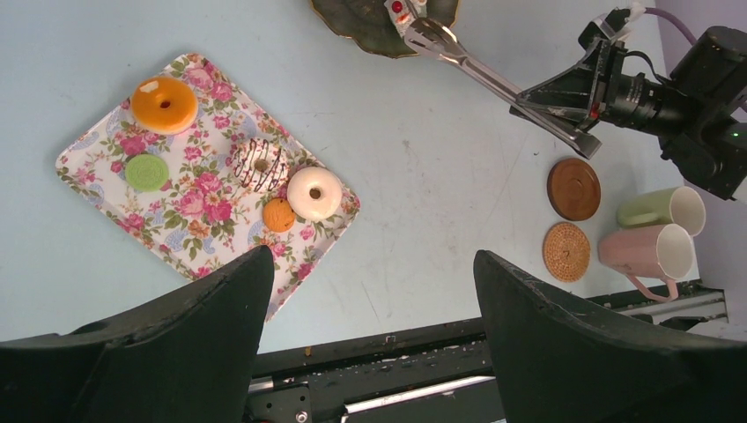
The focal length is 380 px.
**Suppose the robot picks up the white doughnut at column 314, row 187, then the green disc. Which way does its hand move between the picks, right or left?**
left

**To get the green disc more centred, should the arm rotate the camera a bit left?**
yes

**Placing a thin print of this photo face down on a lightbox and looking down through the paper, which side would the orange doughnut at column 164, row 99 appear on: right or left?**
right

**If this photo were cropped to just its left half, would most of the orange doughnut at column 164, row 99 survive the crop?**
yes

